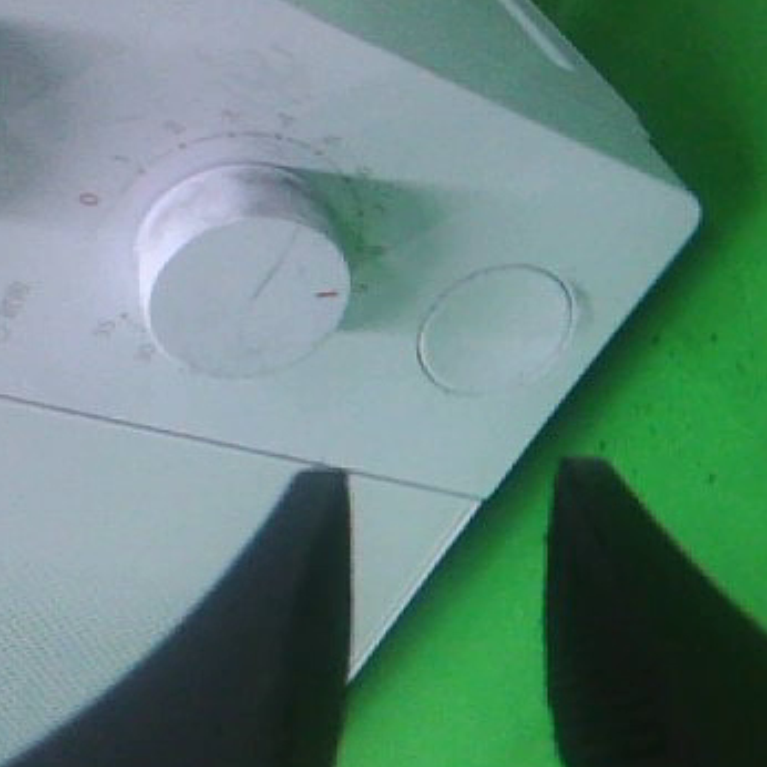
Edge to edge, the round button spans 34 millimeters.
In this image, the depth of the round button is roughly 233 millimeters.
